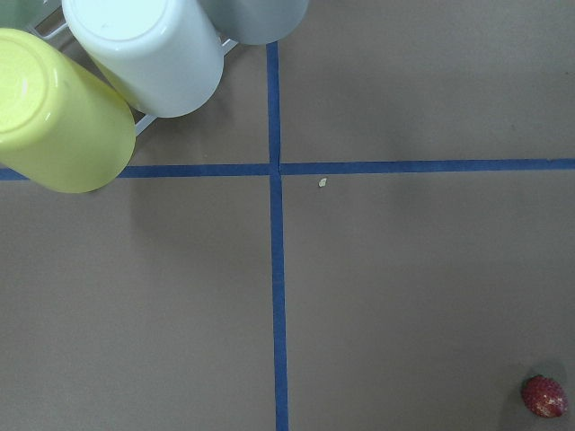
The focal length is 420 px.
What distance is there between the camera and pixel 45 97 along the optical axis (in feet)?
0.602

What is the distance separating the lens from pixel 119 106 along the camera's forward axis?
247mm

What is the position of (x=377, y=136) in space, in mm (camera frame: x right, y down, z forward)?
(75, -68, 350)

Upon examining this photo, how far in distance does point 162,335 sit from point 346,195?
18.5cm

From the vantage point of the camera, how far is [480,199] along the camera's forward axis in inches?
13.75

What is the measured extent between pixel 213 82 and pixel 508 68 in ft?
0.854

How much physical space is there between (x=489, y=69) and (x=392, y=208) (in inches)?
5.87

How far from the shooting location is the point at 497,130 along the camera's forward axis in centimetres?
35.5

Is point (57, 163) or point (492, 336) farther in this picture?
point (492, 336)

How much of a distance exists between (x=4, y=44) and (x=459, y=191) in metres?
0.320

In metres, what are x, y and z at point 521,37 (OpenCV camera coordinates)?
(0.204, -0.158, 0.363)

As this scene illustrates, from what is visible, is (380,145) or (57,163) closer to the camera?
(57,163)

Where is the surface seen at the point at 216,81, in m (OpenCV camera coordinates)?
(-0.046, -0.087, 0.265)

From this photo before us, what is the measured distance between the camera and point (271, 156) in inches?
13.57

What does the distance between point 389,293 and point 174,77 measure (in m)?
0.229

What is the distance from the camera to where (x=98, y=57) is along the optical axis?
0.200 m

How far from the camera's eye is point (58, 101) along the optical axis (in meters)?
0.187

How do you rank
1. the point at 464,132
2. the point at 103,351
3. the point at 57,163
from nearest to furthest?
the point at 57,163
the point at 103,351
the point at 464,132

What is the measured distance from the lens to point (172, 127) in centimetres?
34.3

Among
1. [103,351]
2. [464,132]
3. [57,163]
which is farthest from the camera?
[464,132]

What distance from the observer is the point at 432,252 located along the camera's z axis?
0.344 meters

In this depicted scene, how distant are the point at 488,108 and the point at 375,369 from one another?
239mm
